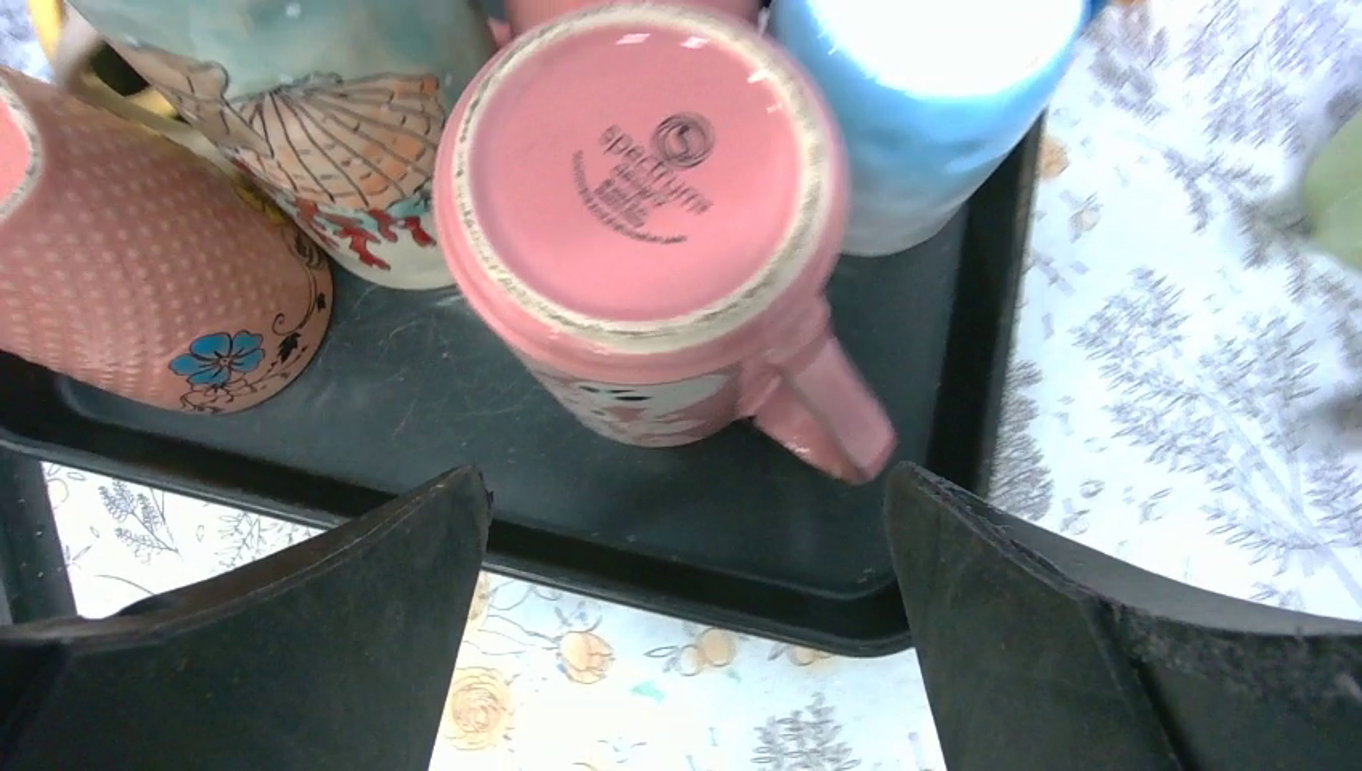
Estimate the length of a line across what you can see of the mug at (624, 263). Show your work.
Actual size ≈ 7.6 cm
Opposite edges: (465, 292), (844, 223)
Size in pixels = sqrt((844 - 465)^2 + (292 - 223)^2) = 385 px
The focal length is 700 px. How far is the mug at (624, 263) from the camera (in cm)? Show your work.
Distance from the camera = focal length * actual size / size in pixels = 700 * 7.6 / 385 = 13.8 cm
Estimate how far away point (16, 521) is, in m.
0.243
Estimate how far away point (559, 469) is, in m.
0.243
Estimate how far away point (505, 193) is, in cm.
13.8
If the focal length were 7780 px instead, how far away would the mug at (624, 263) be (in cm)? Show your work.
Distance from the camera = focal length * actual size / size in pixels = 7780 * 7.6 / 385 = 153.6 cm
